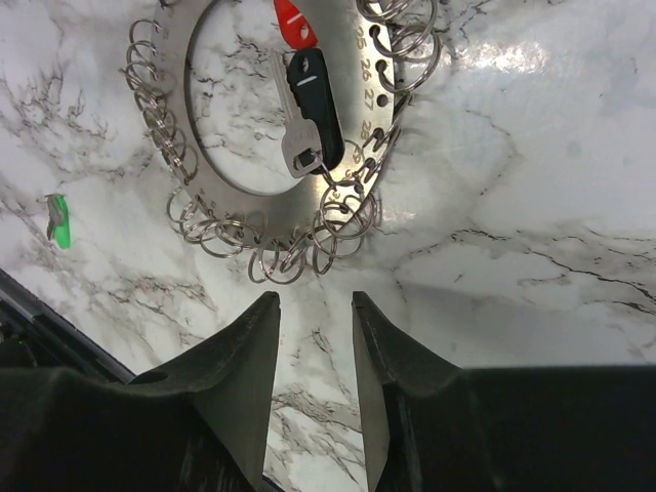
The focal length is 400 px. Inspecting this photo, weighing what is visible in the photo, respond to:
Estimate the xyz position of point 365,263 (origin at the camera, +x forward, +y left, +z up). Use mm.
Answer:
(171, -15, -7)

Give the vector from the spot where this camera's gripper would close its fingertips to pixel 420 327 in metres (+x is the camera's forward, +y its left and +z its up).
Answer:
(0.015, -0.043, -0.013)

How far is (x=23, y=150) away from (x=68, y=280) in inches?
4.56

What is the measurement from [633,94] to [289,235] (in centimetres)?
13.5

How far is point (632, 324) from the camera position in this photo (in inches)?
4.78

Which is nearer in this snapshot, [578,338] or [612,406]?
[612,406]

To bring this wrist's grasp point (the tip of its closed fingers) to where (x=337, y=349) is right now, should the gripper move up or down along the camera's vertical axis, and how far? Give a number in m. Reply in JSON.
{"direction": "down", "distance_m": 0.029}

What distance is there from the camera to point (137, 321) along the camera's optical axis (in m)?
0.302

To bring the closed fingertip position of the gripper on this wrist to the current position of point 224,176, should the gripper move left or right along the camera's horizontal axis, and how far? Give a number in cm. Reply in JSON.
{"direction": "left", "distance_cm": 4.8}

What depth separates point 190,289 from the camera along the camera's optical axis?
0.251 metres

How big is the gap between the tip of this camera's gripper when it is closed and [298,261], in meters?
0.046

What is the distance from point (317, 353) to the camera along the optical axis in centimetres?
20.2

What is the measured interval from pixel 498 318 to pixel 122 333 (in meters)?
0.294

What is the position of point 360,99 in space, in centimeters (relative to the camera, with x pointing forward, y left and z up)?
(14.9, -1.1, 5.5)

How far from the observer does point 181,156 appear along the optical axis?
0.215m

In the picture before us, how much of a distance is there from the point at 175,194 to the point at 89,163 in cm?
9.7

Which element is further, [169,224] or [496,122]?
[169,224]

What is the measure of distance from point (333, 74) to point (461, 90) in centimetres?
4.9

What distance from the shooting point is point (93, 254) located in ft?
1.028

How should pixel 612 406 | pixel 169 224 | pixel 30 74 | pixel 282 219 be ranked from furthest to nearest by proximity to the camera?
pixel 30 74 > pixel 169 224 > pixel 282 219 > pixel 612 406

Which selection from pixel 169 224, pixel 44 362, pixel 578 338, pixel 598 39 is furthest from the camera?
pixel 44 362

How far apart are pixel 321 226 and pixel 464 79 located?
81mm

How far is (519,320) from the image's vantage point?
0.462 ft

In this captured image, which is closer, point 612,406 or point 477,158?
point 612,406

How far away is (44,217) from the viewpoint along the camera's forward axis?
0.349 meters

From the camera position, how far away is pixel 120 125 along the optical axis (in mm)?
245

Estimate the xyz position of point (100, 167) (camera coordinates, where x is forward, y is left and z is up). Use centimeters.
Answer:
(27.1, 15.6, 5.5)
